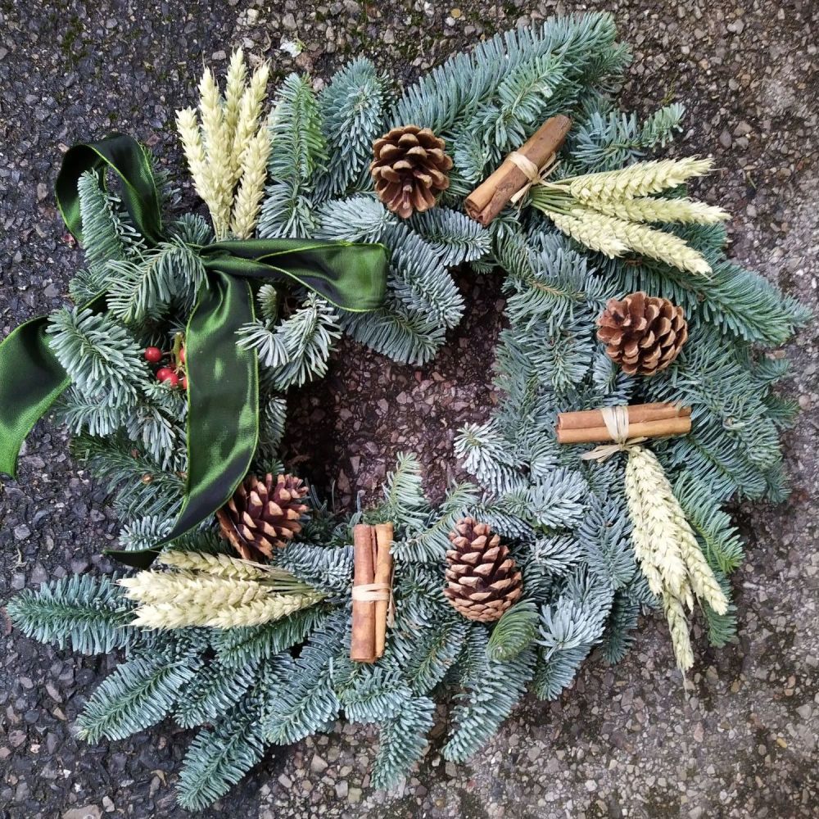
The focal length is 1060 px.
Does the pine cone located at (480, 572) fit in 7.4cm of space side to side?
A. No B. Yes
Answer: B
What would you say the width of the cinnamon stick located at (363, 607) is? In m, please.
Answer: 0.013m
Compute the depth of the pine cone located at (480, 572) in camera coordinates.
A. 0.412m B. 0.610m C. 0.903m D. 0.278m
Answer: B
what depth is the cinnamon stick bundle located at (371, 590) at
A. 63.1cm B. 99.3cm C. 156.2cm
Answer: A
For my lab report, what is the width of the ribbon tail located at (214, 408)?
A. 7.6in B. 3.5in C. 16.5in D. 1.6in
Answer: D
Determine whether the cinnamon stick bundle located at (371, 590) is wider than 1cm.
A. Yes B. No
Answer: A
